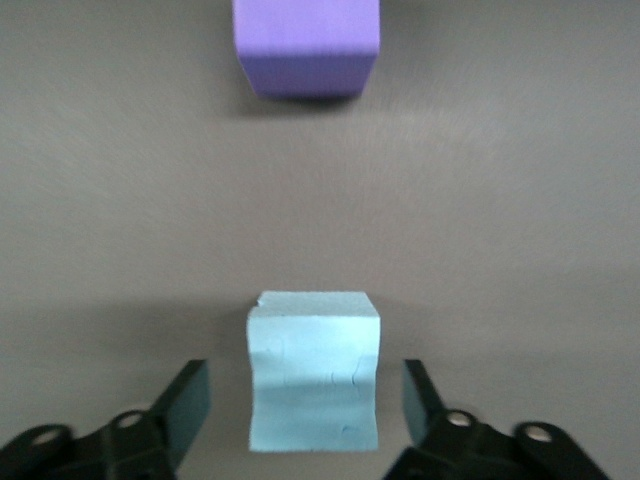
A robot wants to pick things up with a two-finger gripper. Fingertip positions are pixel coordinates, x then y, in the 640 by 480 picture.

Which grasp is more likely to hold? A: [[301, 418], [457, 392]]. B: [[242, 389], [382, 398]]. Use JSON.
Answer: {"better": "B", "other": "finger_hits_object"}

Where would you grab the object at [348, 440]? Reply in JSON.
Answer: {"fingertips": [[238, 360], [388, 357]]}

